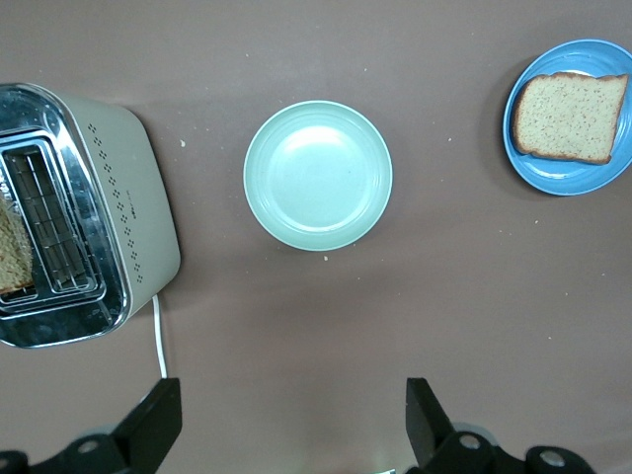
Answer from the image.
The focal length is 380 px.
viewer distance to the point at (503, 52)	0.503 m
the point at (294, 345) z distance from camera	0.589 m
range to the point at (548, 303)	0.585 m
